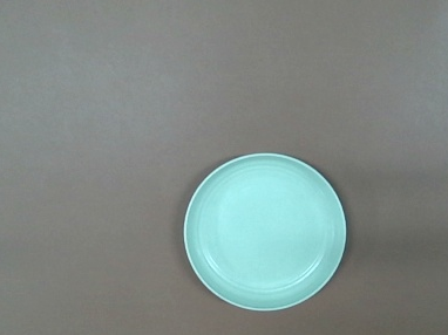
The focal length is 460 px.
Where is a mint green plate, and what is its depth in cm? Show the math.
Position in the image: (263, 233)
Edge pixels: (183, 232), (346, 232)
Size in the image = 346 − 183 = 163 px
True size ≈ 20.3 cm
Distance = focal length × true size / size in the image = 460 × 20.3 / 163 = 57.3 cm
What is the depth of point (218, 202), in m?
0.582
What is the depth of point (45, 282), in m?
0.604
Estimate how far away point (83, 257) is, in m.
0.597
